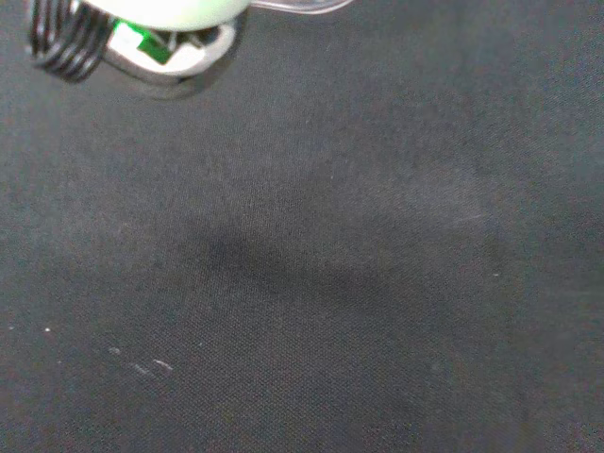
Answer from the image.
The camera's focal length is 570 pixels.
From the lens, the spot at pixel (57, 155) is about 21 centimetres away.
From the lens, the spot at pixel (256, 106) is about 22 centimetres away.
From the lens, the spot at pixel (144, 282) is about 18 centimetres away.
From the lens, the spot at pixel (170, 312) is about 18 centimetres away.
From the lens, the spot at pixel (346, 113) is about 22 centimetres away.
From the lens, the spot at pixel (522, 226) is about 19 centimetres away.
